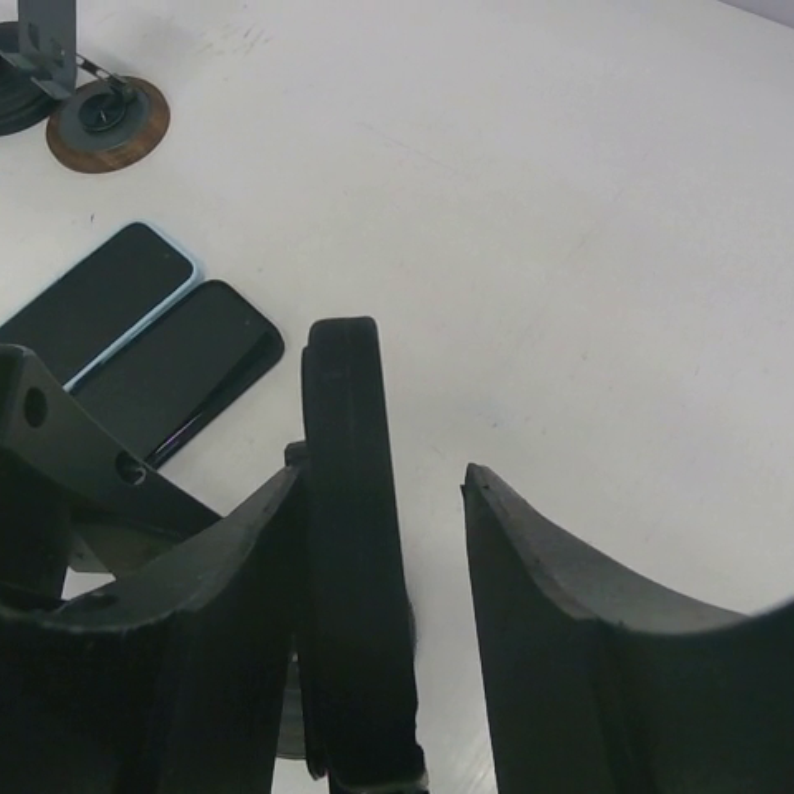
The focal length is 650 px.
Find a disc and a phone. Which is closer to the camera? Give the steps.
Disc: at (88, 148), depth ≈ 46.6 cm
Phone: at (121, 288), depth ≈ 41.3 cm
Depths: 41.3 < 46.6
Closer: phone
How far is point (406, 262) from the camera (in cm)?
42.1
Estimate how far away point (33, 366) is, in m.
0.121
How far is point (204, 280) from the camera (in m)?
0.425
